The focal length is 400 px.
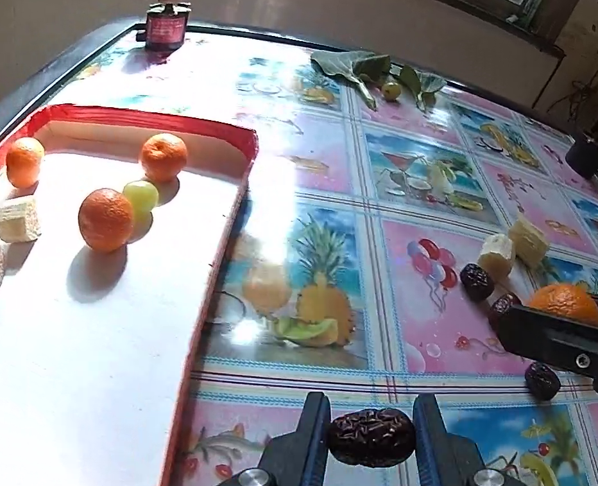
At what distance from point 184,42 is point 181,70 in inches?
4.52

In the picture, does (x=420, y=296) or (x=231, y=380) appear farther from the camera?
(x=420, y=296)

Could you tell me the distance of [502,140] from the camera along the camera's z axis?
491mm

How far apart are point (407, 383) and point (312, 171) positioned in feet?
0.63

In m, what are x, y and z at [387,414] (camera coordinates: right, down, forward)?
(0.025, 0.050, 0.105)

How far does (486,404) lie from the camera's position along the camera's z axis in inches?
7.87

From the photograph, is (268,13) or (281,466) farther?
(268,13)

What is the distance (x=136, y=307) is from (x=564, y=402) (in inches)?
11.01

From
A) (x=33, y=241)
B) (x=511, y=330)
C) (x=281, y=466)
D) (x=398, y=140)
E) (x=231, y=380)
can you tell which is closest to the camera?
(x=281, y=466)

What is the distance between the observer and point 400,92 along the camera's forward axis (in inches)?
18.74

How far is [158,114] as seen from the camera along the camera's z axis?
0.29 metres

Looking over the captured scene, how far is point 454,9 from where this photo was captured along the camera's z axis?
3.550 feet

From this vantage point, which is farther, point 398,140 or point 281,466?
point 398,140

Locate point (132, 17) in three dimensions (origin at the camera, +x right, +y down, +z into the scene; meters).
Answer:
(-0.301, -0.392, 0.560)

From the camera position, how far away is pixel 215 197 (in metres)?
0.28

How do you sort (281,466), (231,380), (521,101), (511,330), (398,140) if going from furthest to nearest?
(521,101), (398,140), (231,380), (511,330), (281,466)

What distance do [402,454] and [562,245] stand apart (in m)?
0.35

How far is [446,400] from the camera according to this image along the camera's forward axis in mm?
199

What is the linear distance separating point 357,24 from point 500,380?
1233 millimetres

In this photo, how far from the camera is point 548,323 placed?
127 millimetres

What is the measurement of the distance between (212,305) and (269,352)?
43 mm

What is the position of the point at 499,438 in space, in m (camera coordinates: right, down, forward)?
(0.113, 0.111, 0.185)

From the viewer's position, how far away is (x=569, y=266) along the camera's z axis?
0.32 meters
